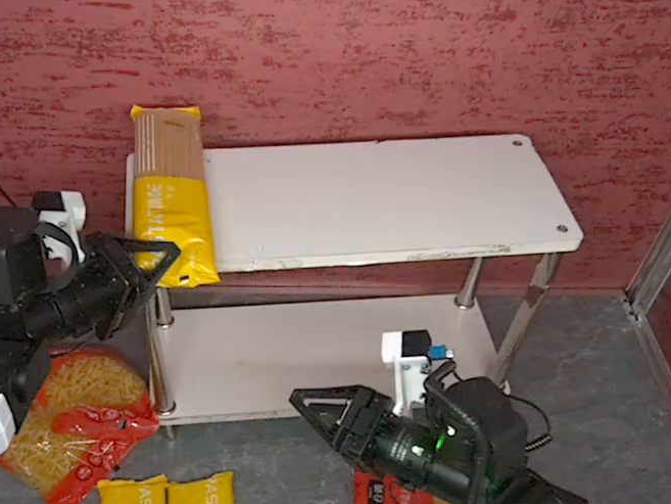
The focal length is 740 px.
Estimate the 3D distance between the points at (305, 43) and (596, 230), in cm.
57.1
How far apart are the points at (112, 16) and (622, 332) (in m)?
0.90
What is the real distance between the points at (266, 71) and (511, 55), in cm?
31.3
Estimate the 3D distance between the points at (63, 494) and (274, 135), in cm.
56.4
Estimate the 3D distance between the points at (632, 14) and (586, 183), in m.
0.25
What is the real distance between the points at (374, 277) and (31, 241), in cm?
76.6
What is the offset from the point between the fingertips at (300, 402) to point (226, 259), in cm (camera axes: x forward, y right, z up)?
1.5, -7.8, 15.0
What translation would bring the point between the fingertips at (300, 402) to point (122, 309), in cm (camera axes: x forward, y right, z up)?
-7.6, -17.1, 9.1
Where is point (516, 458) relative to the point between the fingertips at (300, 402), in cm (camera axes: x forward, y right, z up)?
-15.3, 17.0, -3.8
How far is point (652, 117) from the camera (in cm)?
101.9
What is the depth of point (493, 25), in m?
0.91
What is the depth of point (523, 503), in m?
0.62
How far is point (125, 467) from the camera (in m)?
1.02
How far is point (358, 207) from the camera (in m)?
0.84
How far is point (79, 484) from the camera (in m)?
0.98
